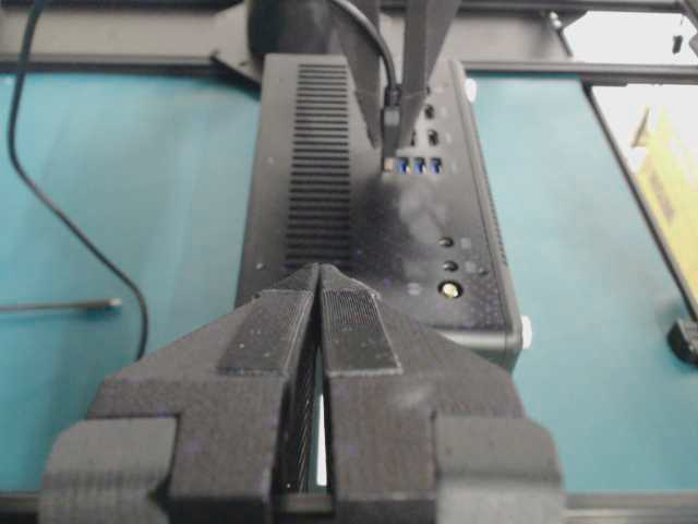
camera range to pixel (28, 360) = 504 mm
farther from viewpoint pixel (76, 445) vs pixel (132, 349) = pixel (132, 349)
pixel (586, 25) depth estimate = 901 mm
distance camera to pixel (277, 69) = 421 mm
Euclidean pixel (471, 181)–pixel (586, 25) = 660 mm
